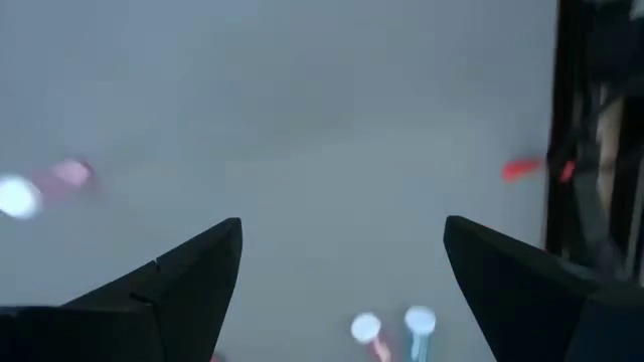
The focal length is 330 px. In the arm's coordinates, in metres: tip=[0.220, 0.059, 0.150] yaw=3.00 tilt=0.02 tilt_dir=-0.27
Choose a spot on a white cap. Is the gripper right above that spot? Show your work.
White cap: at (365, 326)
Going straight down, the gripper lands at: (336, 132)
Gap right in the picture ≈ 0.030 m
Gap up in the picture ≈ -0.186 m
Picture right, in the arm's axes = (cos(yaw), sin(yaw)) = (cos(3.00), sin(3.00)) = (-0.990, 0.141)
Picture up, in the arm's axes = (-sin(yaw), cos(yaw)) = (-0.141, -0.990)
Move = gap right × picture right + gap up × picture up = 0.030 × (-0.990, 0.141) + (-0.186) × (-0.141, -0.990) = (-0.003, 0.188) m
Goal = tip + move = (0.220, 0.059) + (-0.003, 0.188) = (0.217, 0.247) m
Distance to move = √((-0.003)² + 0.188²) = 0.188 m
Lined up (within 0.02 m)? 0.188 ≥ 0.02, so no
